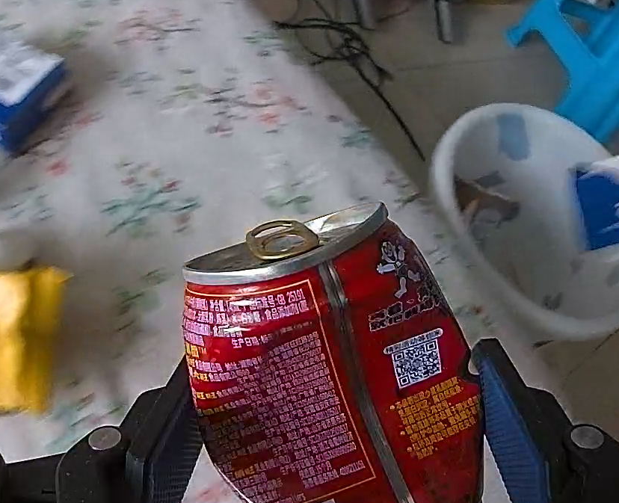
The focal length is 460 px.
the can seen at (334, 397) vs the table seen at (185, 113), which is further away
When the can seen at (334, 397) and the table seen at (185, 113) are compared by camera distance, the farther is the table.
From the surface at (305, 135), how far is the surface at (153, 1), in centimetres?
The straight-line distance between the surface at (305, 135) and the surface at (153, 1) is 16.3 cm.
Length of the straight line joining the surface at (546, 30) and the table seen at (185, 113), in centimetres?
The distance separating the surface at (546, 30) and the table seen at (185, 113) is roughly 92.9 cm.
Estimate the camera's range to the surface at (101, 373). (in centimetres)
The range from the camera to the surface at (101, 373) is 17.0 cm.
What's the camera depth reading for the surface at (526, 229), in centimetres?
The surface at (526, 229) appears at a camera distance of 41.0 cm.
